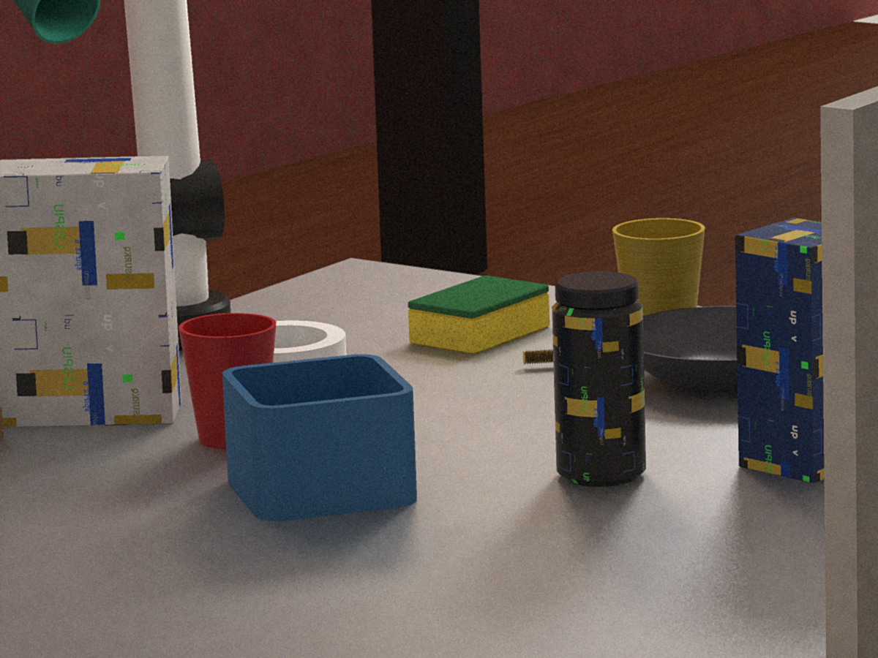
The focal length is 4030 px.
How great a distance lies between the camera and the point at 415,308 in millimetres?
3387

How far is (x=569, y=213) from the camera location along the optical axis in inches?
259.25

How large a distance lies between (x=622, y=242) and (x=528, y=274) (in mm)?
2854

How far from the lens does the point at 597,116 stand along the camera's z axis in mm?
7335

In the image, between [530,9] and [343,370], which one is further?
[530,9]

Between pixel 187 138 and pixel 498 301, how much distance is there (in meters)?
0.296

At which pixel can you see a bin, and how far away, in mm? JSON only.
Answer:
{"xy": [320, 437], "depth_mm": 2919}

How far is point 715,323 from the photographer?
3329 mm

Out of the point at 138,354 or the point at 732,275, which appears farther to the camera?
the point at 732,275

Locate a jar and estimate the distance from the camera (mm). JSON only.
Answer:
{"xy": [598, 379], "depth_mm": 2955}

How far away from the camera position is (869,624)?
2219 millimetres

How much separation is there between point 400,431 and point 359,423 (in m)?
0.032

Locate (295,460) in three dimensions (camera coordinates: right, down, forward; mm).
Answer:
(-104, 95, 2918)

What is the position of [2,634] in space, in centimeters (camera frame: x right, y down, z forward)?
(-29.3, 20.5, 270.0)

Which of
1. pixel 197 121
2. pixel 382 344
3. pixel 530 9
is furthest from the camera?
pixel 530 9

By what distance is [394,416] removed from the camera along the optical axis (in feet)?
9.615

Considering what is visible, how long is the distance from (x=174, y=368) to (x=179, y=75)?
30.6cm

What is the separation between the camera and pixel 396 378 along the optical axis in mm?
2972

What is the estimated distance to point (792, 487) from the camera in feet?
9.726
